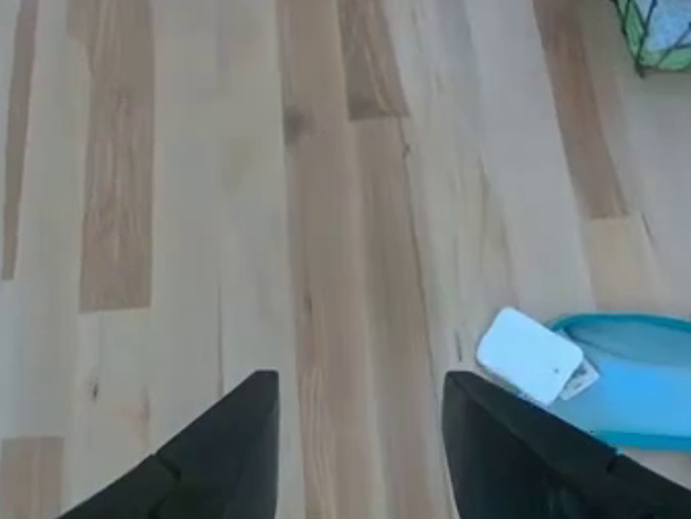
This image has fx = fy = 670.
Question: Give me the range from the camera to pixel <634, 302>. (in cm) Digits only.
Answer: 39.4

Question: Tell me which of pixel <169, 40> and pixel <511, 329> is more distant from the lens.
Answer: pixel <169, 40>

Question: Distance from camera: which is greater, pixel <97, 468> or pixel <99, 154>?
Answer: pixel <99, 154>

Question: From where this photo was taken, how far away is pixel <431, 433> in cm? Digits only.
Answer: 37.0

